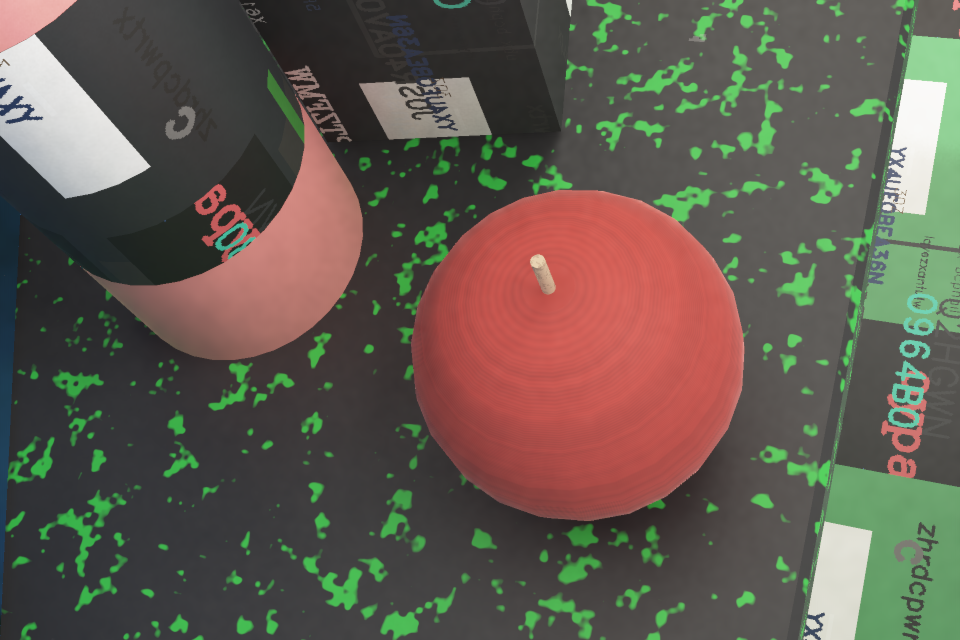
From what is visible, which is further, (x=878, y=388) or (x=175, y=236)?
(x=878, y=388)

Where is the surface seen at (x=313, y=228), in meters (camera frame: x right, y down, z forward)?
(-0.036, -0.020, 0.277)

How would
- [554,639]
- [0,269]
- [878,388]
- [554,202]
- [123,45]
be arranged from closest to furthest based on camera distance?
[123,45] < [554,202] < [554,639] < [0,269] < [878,388]

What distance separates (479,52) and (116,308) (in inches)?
4.36

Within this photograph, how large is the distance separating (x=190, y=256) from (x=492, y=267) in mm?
67

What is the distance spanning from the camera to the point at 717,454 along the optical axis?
10.28 inches

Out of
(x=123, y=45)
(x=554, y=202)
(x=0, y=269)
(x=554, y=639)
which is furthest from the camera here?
(x=0, y=269)

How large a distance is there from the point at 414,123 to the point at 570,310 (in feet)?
0.341

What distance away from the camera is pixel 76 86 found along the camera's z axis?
207 millimetres

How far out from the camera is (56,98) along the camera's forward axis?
207mm

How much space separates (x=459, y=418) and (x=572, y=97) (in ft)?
0.364

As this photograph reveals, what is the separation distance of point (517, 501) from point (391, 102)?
0.360ft

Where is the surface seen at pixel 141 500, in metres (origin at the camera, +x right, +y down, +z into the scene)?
(-0.077, 0.041, 0.288)

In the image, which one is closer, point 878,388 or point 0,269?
point 0,269

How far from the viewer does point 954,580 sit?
864 mm

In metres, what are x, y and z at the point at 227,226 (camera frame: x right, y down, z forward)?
(-0.050, -0.019, 0.253)

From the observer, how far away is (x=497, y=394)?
0.219m

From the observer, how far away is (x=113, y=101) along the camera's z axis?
0.213 metres

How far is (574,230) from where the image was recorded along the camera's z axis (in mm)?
225

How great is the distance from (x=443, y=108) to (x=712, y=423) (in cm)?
11.0

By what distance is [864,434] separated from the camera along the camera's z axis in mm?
920

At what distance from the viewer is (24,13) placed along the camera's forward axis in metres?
0.191
